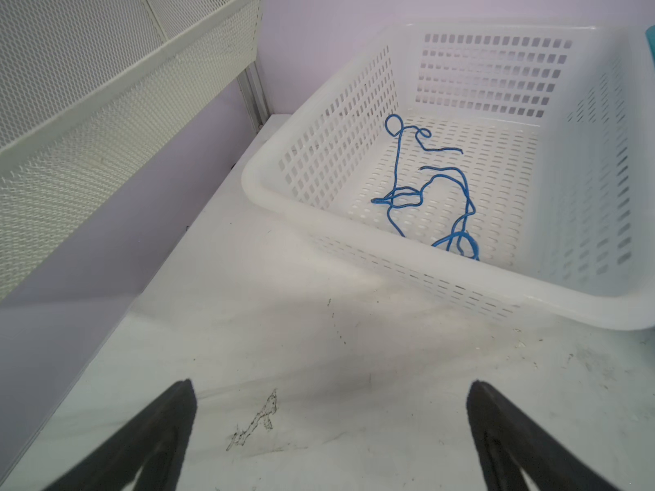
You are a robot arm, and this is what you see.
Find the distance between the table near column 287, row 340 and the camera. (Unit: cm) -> 24.4 cm
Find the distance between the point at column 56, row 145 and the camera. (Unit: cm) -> 12.4 cm
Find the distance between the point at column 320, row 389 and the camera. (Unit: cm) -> 21.7 cm
